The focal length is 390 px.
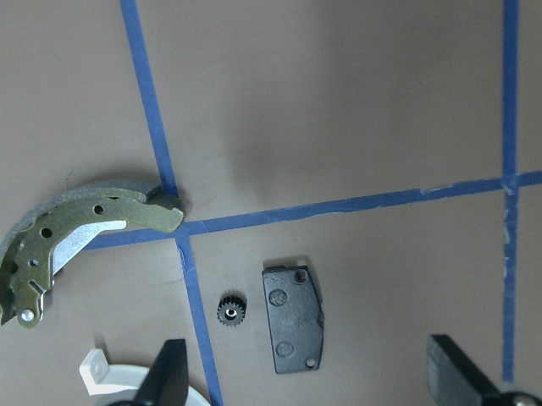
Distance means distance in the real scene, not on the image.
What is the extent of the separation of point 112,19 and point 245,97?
3.83 inches

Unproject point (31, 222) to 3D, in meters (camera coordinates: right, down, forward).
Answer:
(-0.157, 0.012, 0.255)

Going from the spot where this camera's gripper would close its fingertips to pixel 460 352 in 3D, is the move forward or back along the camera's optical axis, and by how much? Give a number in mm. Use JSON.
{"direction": "back", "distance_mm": 32}

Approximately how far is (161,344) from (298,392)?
4.68 inches

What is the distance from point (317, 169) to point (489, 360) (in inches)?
8.32

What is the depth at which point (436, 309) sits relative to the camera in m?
0.30

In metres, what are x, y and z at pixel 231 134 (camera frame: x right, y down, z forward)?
(-0.029, -0.048, 0.270)

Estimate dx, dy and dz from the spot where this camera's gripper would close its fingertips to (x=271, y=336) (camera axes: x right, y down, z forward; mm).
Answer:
(-14, 43, 140)

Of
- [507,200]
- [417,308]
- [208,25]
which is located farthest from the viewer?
[417,308]

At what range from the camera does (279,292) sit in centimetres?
29.0

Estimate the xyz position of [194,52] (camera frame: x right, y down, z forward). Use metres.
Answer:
(-0.051, -0.100, 0.256)

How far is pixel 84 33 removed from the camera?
0.25 m

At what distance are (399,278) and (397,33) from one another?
17.3 centimetres

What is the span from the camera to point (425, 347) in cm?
31.2

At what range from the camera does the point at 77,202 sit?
0.26 metres

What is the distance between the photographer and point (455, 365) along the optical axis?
12.2 cm

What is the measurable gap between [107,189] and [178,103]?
0.240ft

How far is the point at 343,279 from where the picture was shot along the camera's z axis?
0.30 meters

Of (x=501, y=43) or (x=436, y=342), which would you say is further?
(x=501, y=43)

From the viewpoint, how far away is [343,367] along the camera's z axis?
31.7cm

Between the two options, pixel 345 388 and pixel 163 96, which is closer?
pixel 163 96

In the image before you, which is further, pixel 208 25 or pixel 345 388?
pixel 345 388

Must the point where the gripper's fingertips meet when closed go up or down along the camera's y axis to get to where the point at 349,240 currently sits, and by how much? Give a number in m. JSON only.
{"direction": "up", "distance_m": 0.031}

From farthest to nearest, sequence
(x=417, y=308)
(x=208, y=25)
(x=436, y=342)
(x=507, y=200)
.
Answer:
1. (x=417, y=308)
2. (x=507, y=200)
3. (x=208, y=25)
4. (x=436, y=342)

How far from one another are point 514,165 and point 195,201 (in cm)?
22.6

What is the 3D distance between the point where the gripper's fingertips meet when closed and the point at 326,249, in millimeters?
135

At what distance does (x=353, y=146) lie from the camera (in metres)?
0.27
